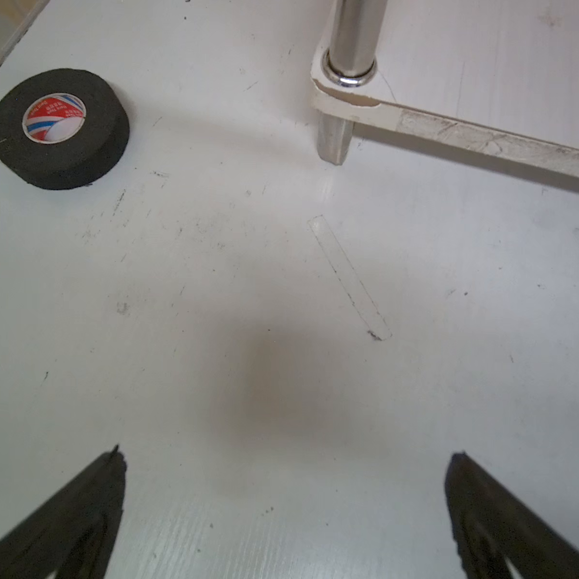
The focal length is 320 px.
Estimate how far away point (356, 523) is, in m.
0.169
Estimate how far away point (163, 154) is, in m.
0.240
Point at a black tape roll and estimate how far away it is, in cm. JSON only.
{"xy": [59, 151], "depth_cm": 21.7}
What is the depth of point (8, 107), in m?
0.229
